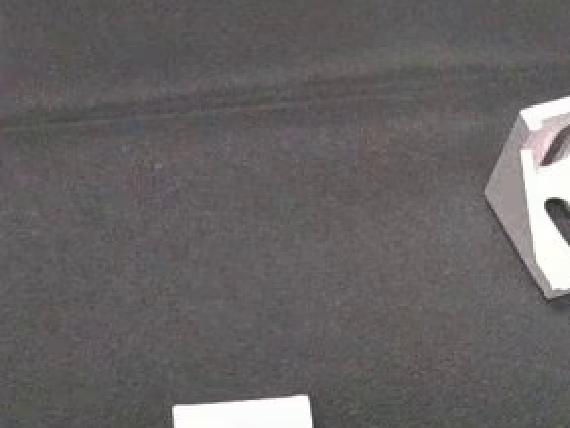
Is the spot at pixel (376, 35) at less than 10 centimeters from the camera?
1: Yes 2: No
2

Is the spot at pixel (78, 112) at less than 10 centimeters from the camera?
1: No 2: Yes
1

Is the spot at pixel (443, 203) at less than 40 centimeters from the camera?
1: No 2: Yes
2

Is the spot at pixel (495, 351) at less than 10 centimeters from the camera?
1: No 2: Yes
1

